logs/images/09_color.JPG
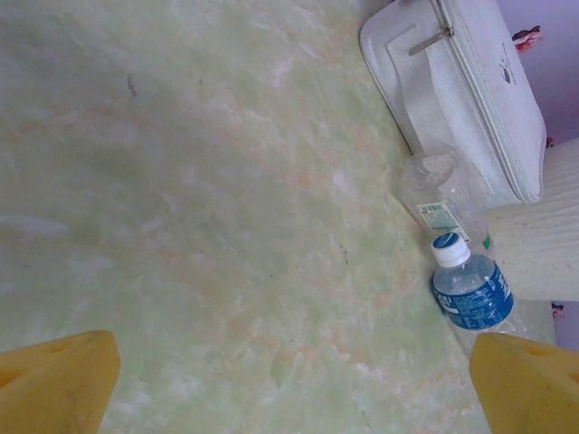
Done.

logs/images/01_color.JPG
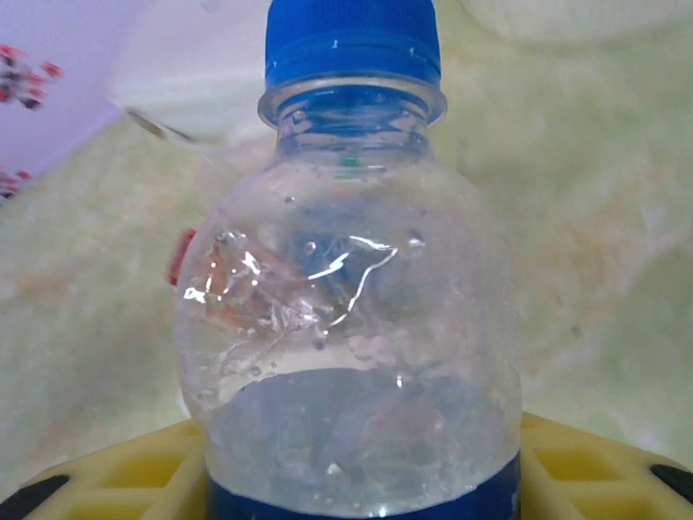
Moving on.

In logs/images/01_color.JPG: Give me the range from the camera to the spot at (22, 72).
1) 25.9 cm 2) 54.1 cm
2)
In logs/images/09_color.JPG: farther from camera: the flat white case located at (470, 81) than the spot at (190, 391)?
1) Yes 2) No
1)
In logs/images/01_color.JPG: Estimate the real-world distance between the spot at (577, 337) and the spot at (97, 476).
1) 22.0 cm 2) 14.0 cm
1)
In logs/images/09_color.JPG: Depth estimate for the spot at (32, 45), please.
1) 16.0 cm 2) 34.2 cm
1)
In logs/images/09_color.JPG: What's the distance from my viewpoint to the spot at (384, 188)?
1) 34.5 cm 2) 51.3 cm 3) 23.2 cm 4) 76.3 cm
1)
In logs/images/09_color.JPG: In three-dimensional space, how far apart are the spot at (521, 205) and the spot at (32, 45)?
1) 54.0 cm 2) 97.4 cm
1)
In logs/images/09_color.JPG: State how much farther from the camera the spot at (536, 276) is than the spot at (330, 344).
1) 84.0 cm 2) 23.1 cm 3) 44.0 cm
2)
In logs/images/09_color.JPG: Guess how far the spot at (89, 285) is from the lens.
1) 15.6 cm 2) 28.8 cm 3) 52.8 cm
1)
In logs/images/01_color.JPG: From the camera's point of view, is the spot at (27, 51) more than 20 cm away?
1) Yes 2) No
1)
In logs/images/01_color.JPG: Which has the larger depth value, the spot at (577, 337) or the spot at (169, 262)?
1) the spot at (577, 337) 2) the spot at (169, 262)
2)
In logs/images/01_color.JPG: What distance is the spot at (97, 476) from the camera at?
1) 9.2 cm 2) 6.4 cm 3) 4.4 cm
2)
